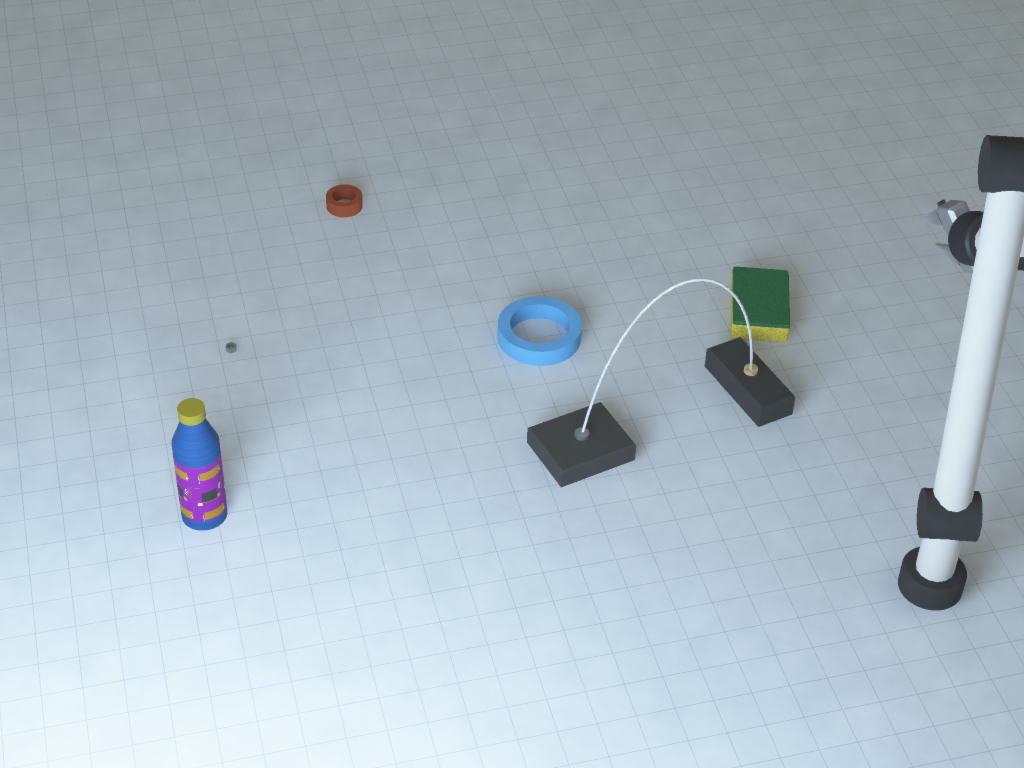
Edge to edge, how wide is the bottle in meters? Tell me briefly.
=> 0.05 m wide.
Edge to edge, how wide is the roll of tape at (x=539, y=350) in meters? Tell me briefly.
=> 0.10 m wide.
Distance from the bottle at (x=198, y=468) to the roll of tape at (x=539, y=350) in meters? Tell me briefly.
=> Estimated: 0.49 m.
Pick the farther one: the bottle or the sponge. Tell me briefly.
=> The sponge.
